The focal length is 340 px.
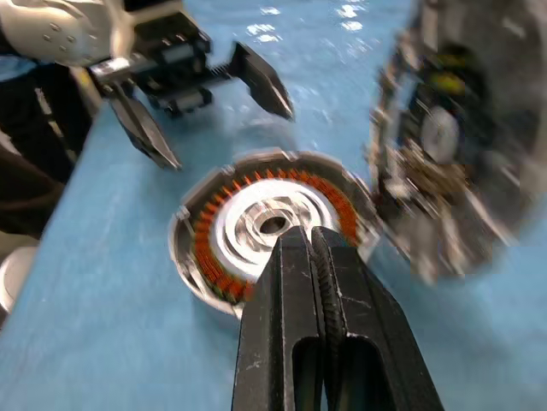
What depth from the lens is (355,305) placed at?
0.065 m

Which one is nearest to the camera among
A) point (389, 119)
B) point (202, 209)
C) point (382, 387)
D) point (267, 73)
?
point (382, 387)

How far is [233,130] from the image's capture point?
27.2 centimetres

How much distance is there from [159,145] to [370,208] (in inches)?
4.63

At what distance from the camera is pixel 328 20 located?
0.410m

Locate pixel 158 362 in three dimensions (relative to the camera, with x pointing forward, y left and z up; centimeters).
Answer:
(15.9, 5.3, -7.3)

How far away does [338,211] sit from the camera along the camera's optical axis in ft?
0.531

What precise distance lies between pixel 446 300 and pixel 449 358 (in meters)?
0.026

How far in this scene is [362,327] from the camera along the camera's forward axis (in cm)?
6.0

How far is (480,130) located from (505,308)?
0.317 ft

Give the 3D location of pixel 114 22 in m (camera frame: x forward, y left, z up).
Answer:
(0.227, 0.106, 0.126)

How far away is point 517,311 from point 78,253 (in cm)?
23.7

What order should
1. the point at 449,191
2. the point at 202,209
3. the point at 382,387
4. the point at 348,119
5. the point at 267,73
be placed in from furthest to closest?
1. the point at 348,119
2. the point at 267,73
3. the point at 202,209
4. the point at 449,191
5. the point at 382,387

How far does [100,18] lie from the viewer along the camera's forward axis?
242mm

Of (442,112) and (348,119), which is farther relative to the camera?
(348,119)

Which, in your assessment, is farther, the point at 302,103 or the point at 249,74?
the point at 302,103

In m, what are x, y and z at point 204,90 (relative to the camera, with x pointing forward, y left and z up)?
(0.244, 0.048, 0.085)

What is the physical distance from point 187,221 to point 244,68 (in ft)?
0.401

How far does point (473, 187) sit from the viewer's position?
96 mm

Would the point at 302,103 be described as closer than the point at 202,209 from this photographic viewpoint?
No

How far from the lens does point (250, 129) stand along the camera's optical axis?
0.887 ft

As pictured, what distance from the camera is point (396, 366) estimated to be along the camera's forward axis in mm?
56

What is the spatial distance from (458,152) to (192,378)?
14.2cm
